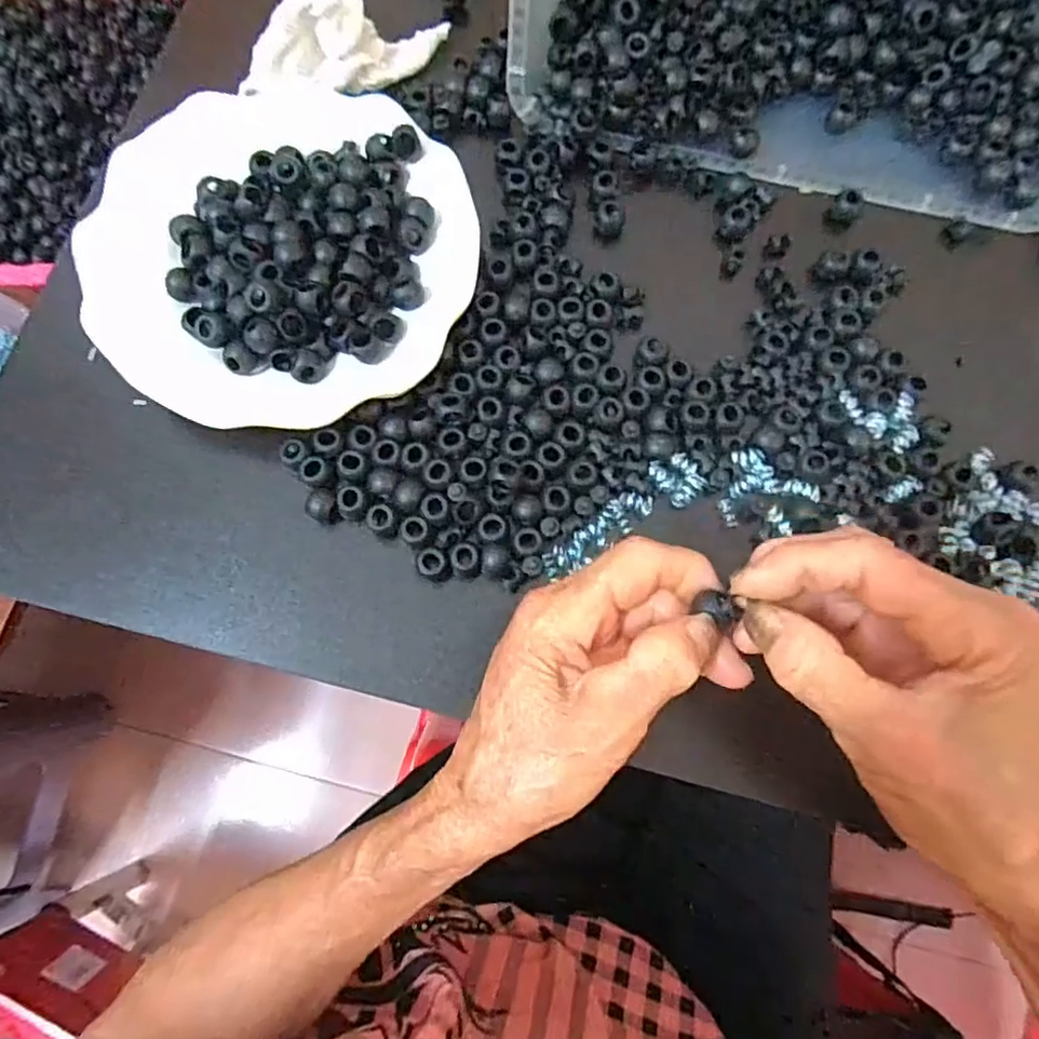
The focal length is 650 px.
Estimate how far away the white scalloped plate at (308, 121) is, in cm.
30.6
